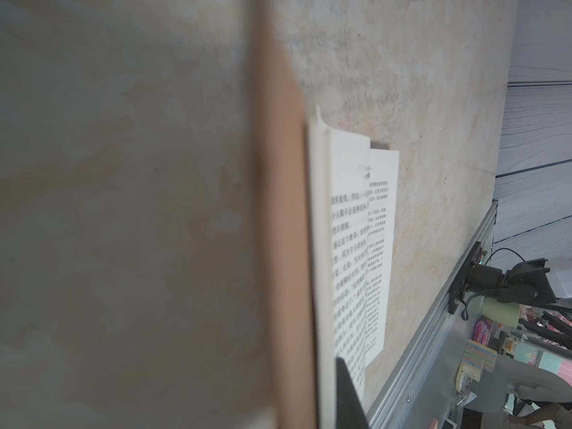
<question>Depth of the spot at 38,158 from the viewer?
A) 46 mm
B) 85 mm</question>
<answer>B</answer>
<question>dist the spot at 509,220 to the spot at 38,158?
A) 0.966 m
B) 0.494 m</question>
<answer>A</answer>
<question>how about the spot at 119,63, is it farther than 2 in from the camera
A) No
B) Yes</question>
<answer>B</answer>
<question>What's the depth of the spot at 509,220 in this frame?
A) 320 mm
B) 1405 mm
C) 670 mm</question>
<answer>C</answer>
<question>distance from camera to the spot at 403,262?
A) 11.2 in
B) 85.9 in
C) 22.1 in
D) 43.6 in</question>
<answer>A</answer>
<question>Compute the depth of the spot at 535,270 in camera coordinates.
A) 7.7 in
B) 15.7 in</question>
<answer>B</answer>
